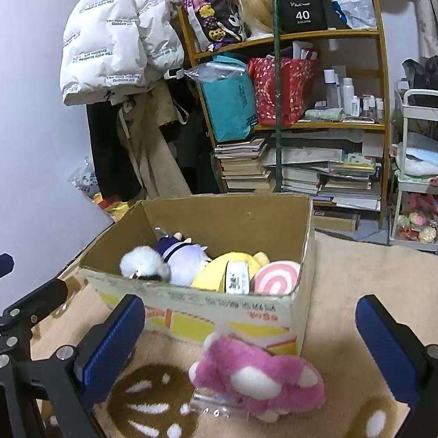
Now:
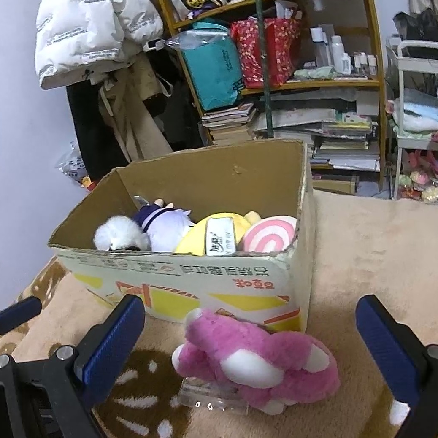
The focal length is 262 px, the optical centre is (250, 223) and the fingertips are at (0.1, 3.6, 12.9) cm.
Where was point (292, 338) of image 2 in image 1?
[289, 359]
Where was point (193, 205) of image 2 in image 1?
[209, 241]
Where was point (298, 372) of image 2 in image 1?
[292, 387]
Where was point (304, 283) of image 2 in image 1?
[302, 317]
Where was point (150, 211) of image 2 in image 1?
[170, 244]
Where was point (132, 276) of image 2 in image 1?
[160, 302]
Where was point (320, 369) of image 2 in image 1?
[310, 385]
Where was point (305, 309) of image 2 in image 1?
[301, 337]
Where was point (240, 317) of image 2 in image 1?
[249, 341]
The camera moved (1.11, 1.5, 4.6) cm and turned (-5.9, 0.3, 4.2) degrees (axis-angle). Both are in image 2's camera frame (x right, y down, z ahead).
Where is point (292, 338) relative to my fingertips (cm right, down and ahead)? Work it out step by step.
In image 1: (289, 359)
Lens distortion: too large to triangulate
Estimated depth ≈ 15.5 cm
Right of the camera ≈ 2.7 cm
Down from the camera ≈ 7.4 cm
Offset = (right, down, depth) - fingertips = (2.7, 7.4, 15.5) - (0.1, 3.6, 12.9) = (2.6, 3.8, 2.6) cm
Between the fingers? no
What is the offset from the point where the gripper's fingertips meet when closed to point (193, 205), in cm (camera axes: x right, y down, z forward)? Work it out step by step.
In image 1: (209, 241)
Lens distortion: small
With the camera's turn undone = (209, 241) rotated by (5.9, -0.3, -4.2) degrees = (208, 217)
Shift in x = 208 - 193 = 15 px
Pixels from centre = 208 - 250 = -42 px
Depth = (focal length · move right - pixels from centre · move ahead) / shift = (262 · 1.11 - (-42) · 4.6) / 15 = (290.82 - (-193.2)) / 15 = 484.02 / 15 = 32.3 cm
Right of the camera = (x - centre x) · depth / focal length = (193 - 250) · 32.3 / 262 = -7.0 cm
Down from the camera = (y - centre y) · depth / focal length = (205 - 223) · 32.3 / 262 = -2.2 cm
Offset = (right, down, depth) - fingertips = (-7.0, -2.2, 32.3) - (0.1, 3.6, 12.9) = (-7.1, -5.8, 19.4) cm
Between the fingers? no
